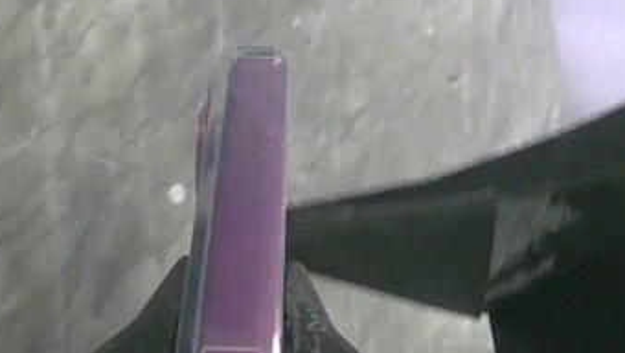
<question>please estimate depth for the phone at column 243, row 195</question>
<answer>Around 9.7 centimeters.</answer>
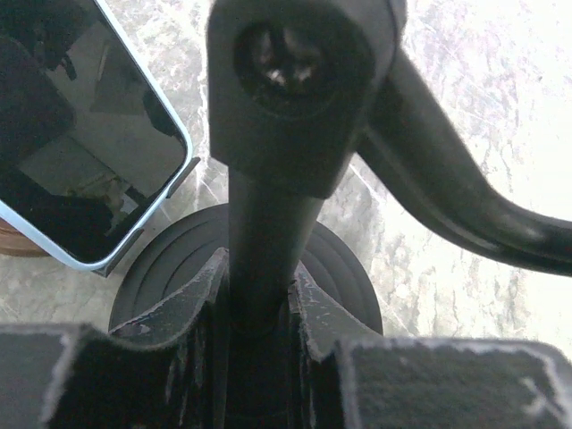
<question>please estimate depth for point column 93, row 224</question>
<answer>Around 14.6 centimeters.</answer>
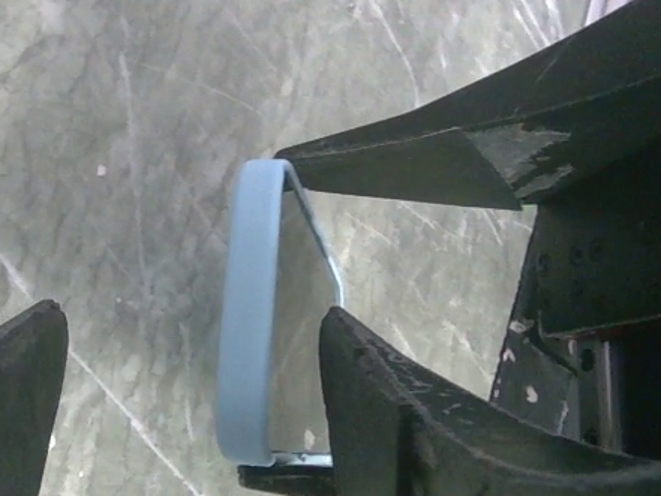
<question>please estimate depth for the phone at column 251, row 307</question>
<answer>Around 14.5 centimeters.</answer>
